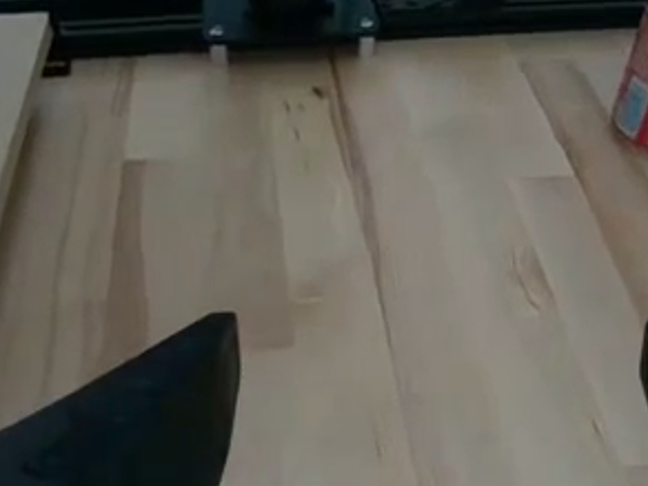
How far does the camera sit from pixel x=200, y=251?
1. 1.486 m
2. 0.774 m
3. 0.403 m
3
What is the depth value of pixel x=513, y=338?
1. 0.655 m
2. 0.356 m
2
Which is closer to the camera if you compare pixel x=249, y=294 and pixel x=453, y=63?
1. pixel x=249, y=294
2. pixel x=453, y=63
1
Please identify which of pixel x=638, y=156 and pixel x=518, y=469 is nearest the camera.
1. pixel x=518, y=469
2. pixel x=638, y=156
1
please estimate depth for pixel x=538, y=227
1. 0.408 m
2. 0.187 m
1
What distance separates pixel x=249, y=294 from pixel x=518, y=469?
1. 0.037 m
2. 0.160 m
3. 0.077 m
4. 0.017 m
2
